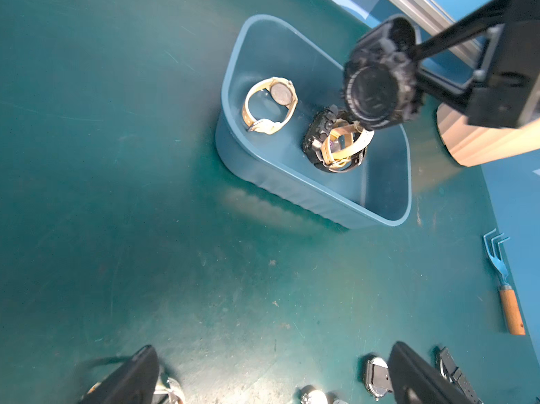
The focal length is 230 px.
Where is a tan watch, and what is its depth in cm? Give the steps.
Pixel: (278, 86)
Opposite edges: (265, 133), (274, 76)
Size in the image = sqrt((274 - 265)^2 + (133 - 76)^2) = 58 px
Real size: about 6.2 cm
Distance from the camera = focal length * real size / size in the image = 230 * 6.2 / 58 = 24.6 cm
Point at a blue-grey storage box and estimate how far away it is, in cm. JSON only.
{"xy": [363, 197], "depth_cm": 32.9}
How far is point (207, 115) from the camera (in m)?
0.246
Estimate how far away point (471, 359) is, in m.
0.373
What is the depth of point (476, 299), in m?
0.425
